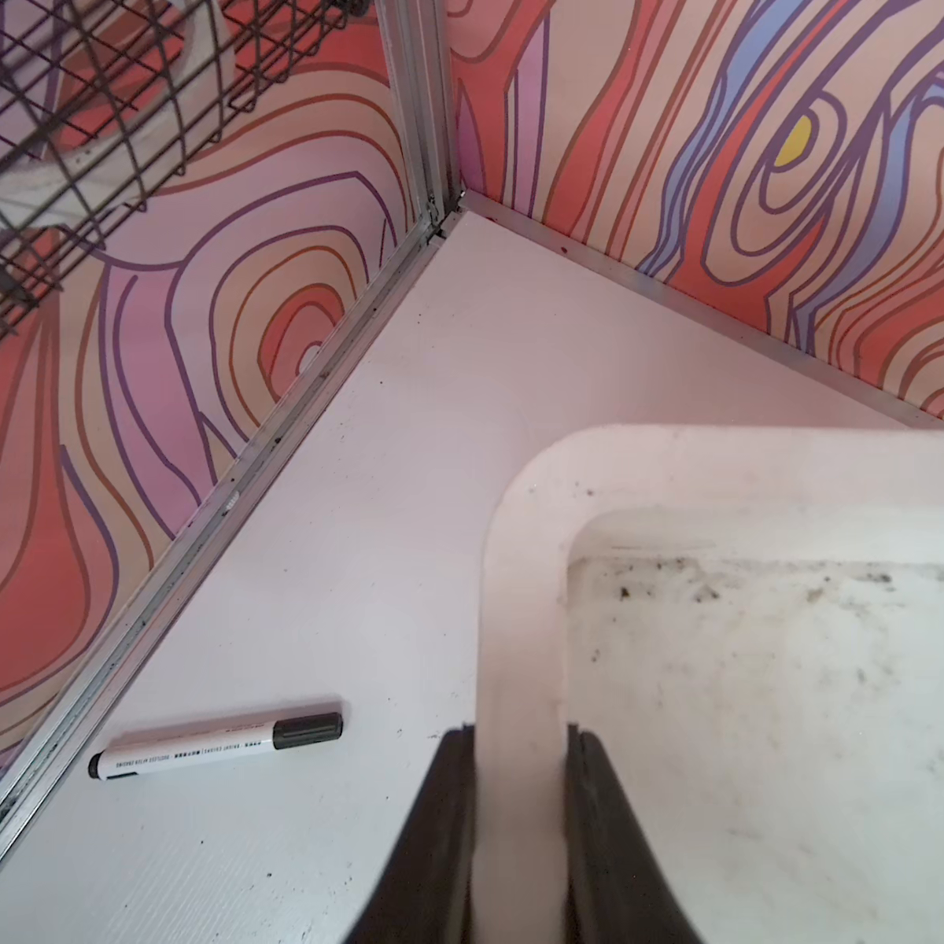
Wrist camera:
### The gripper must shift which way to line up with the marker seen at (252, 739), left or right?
left

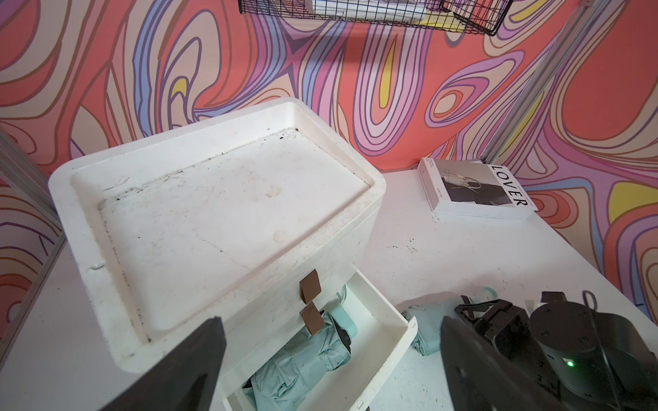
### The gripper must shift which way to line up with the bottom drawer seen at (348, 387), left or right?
right

